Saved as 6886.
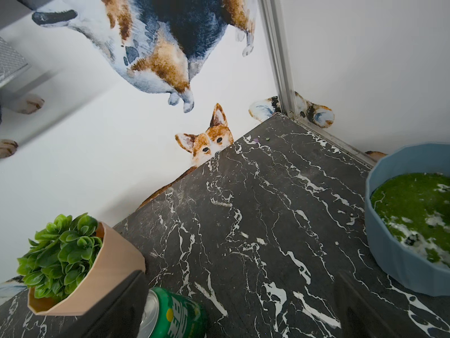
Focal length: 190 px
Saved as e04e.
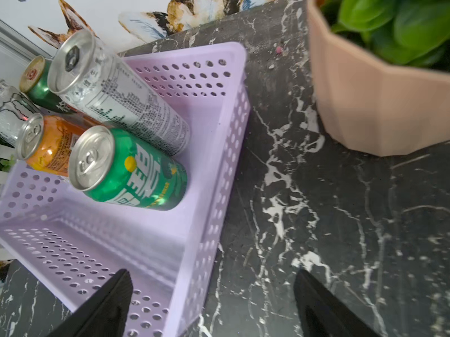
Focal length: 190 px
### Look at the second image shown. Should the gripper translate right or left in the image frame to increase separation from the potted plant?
left

